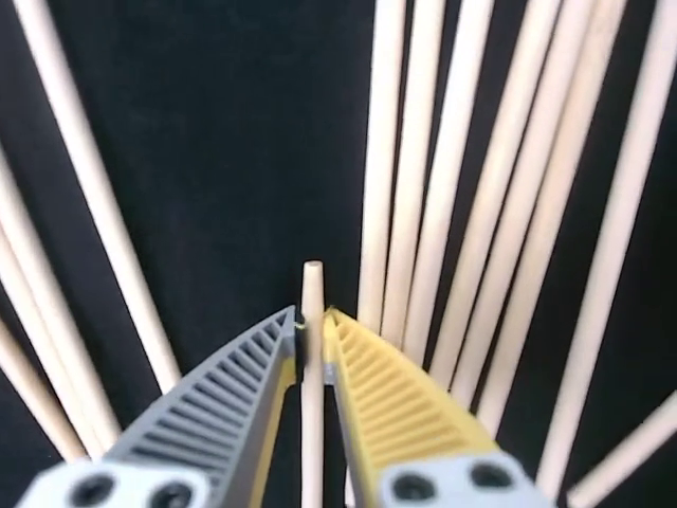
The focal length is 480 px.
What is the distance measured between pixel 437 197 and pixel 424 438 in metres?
0.054

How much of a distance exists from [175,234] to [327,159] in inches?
1.67

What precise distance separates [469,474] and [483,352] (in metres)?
0.060

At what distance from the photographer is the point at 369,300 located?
0.414ft

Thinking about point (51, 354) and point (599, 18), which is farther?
point (51, 354)

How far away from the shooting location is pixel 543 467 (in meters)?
0.146

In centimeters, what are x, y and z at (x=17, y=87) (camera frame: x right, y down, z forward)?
(-6.9, -3.6, 10.7)

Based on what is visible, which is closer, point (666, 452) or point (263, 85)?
point (263, 85)

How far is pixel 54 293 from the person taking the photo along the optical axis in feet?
0.409

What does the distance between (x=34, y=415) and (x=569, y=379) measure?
0.153 meters

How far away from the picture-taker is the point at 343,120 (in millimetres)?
109

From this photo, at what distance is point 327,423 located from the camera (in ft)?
0.492

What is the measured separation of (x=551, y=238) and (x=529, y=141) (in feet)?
0.082

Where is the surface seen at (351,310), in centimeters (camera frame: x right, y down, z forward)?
(0.7, 1.7, 12.9)

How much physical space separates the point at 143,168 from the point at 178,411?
5.6 cm

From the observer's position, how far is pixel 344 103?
10.7cm

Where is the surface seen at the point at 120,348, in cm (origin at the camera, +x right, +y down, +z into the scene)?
(-5.7, 2.8, 13.3)

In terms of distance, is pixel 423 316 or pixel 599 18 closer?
pixel 599 18

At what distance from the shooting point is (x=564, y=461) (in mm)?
142

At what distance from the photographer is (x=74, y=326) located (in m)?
0.130

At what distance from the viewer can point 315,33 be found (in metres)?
0.102
